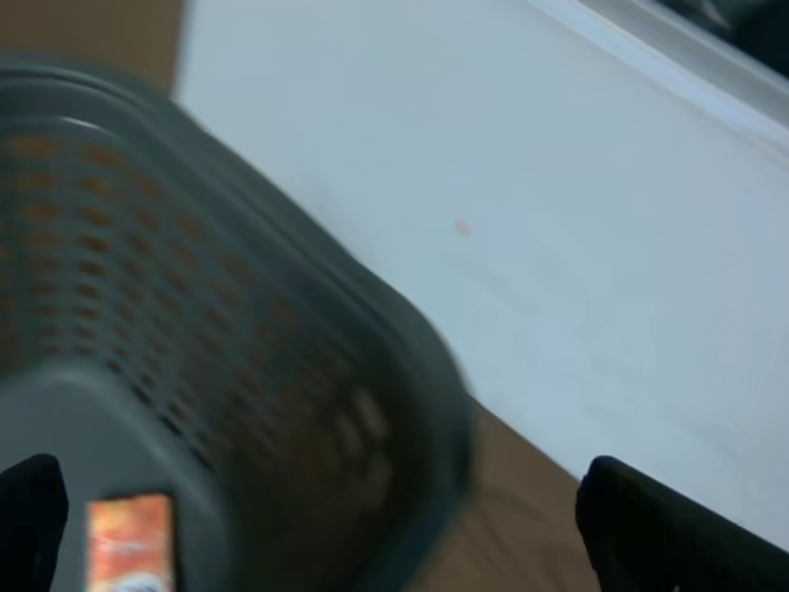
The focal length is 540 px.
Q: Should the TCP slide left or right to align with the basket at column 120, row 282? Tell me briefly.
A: Should be left.
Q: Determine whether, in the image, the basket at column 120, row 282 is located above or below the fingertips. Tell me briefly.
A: The basket at column 120, row 282 appears above the fingertips in the image.
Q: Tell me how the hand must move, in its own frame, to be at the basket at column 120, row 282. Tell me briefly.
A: You'd move 13.6 cm left, 7.7 cm down and 25.7 cm forward.
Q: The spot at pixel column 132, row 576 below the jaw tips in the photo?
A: Yes.
